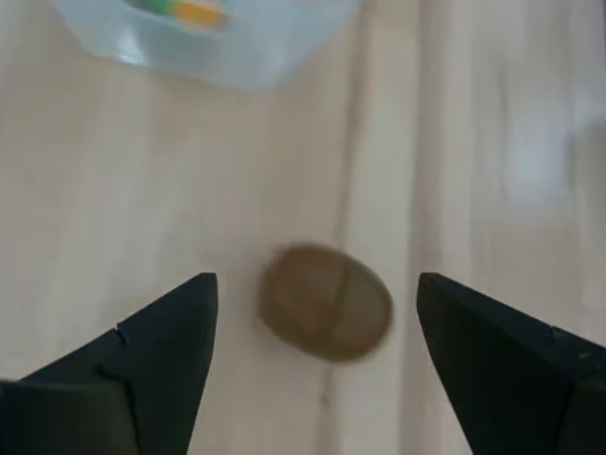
To be aimed dead at the kiwi, I should move in my camera view down.
The approach depth from the fingertips to the kiwi is about 3 inches.
